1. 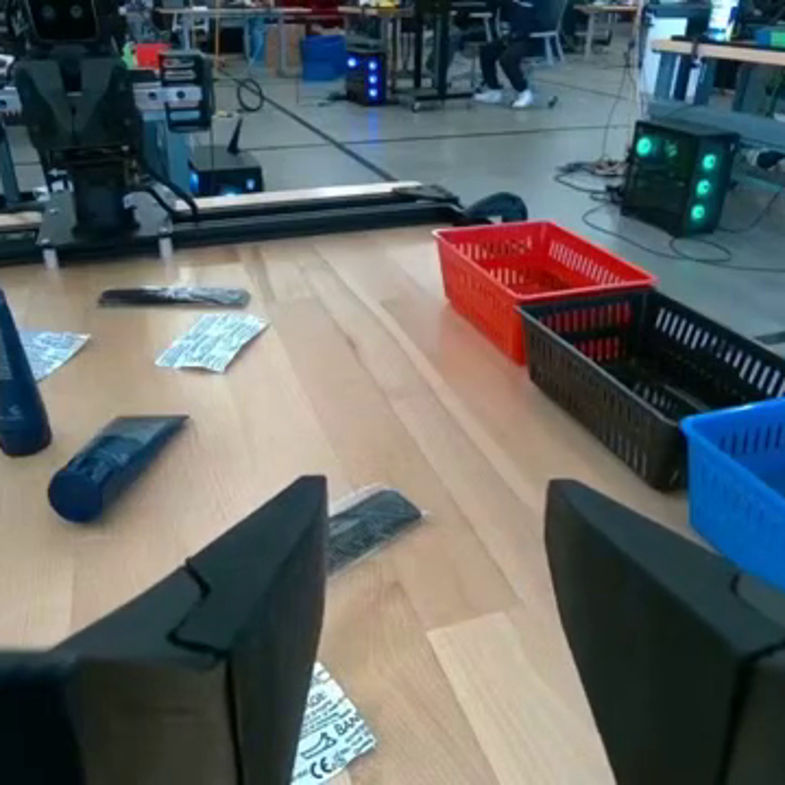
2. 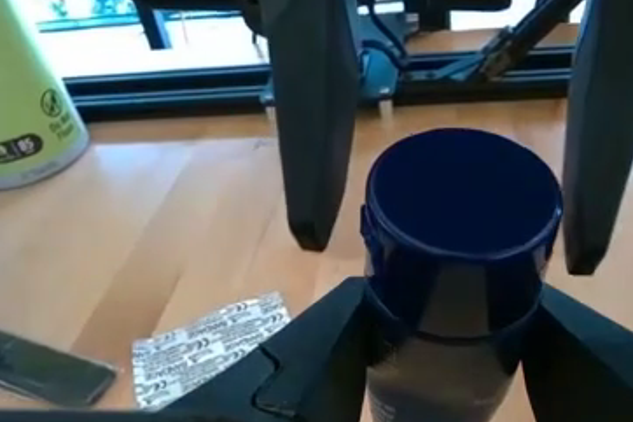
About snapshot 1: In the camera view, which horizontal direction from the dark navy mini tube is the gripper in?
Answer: Right
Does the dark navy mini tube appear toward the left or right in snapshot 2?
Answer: Right
